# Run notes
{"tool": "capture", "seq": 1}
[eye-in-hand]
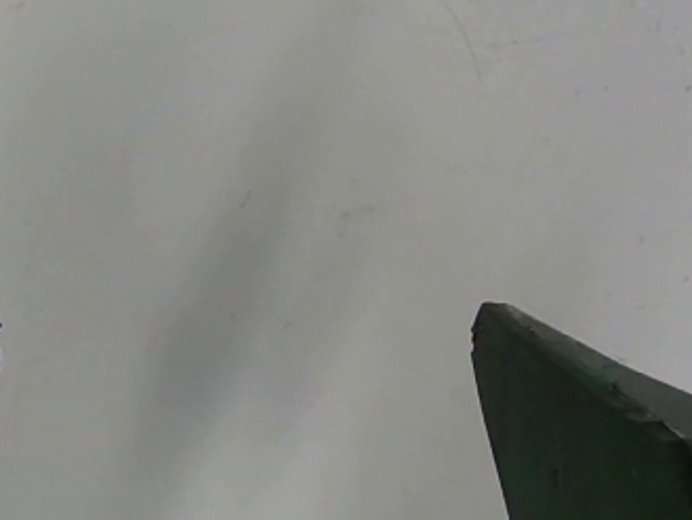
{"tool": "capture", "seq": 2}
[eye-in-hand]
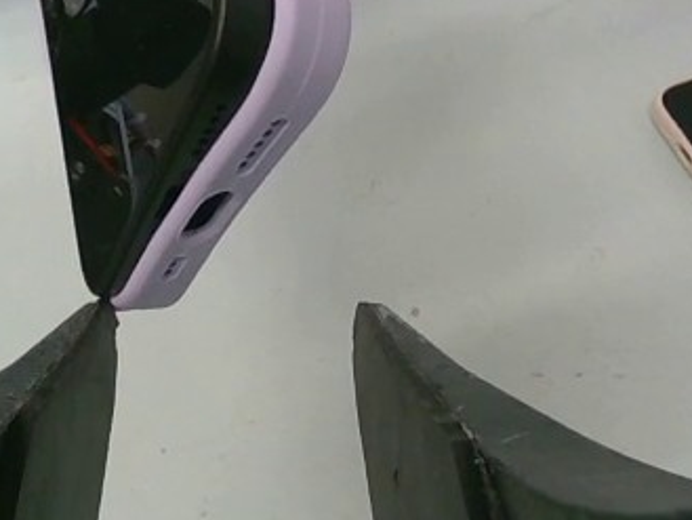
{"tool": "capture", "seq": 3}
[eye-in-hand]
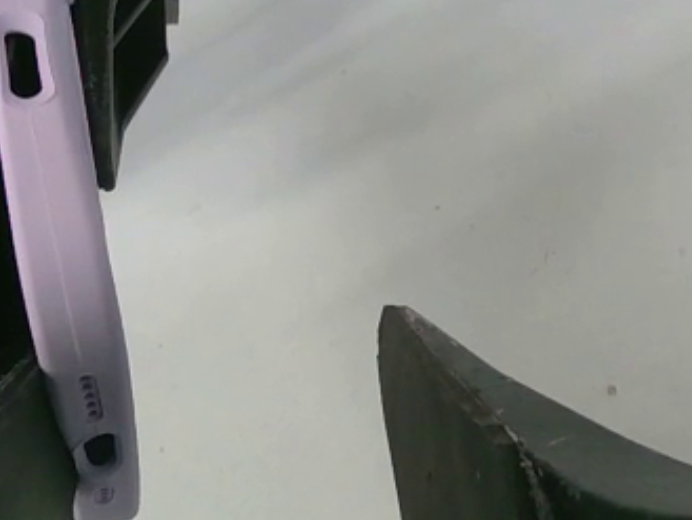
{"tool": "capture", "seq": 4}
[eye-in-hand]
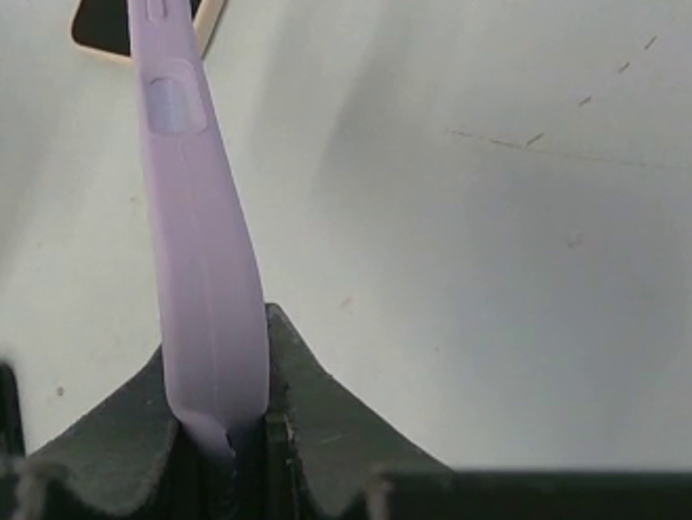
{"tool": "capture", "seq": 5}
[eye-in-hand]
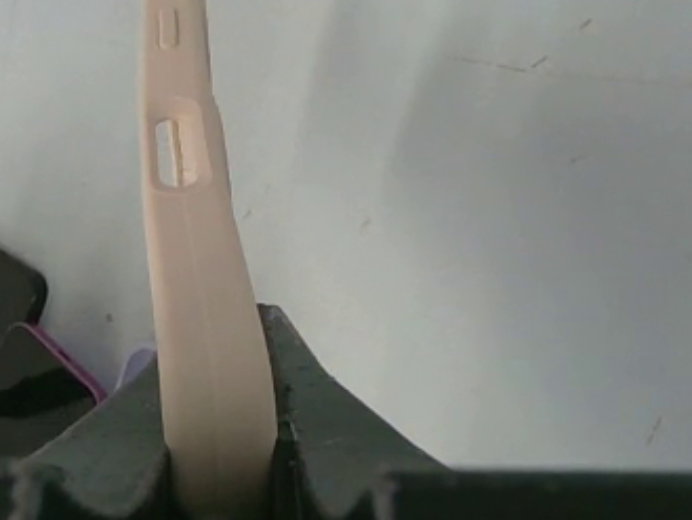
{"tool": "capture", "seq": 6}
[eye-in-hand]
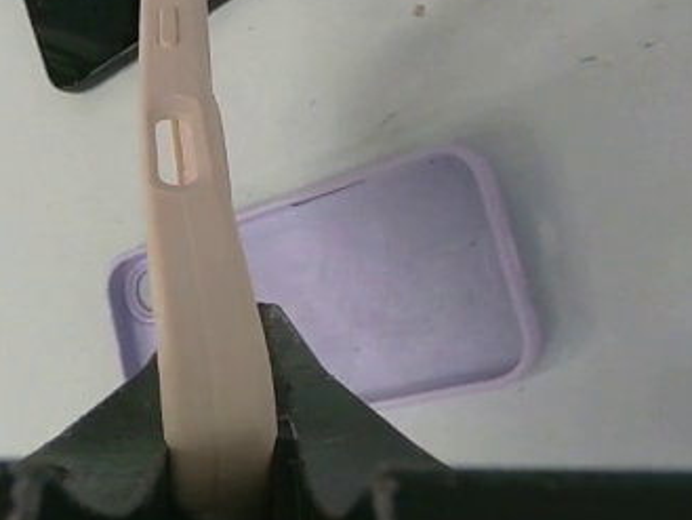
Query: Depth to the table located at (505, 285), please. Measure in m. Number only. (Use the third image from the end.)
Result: 0.276
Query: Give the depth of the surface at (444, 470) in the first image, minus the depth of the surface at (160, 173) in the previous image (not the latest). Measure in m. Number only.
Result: 0.199
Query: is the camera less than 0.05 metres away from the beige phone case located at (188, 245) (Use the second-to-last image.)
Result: Nope
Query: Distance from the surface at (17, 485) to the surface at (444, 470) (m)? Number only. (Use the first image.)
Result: 0.160
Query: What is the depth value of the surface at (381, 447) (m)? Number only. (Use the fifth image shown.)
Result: 0.086
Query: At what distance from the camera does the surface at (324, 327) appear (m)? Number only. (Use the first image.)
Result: 0.319
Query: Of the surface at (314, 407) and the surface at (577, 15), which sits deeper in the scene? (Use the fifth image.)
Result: surface at (577, 15)
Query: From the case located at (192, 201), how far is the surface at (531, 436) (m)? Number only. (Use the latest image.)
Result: 0.174
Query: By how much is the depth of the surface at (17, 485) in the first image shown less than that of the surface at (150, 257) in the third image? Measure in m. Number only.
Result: 0.200
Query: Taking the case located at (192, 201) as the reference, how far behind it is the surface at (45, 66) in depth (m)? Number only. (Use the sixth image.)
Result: 0.216
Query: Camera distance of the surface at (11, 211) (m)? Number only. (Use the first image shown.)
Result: 0.301
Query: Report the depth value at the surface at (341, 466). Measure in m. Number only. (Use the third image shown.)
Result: 0.370
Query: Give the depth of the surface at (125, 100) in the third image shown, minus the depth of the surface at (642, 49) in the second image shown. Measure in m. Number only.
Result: -0.198
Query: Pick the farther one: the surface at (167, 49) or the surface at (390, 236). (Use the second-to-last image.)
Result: surface at (390, 236)
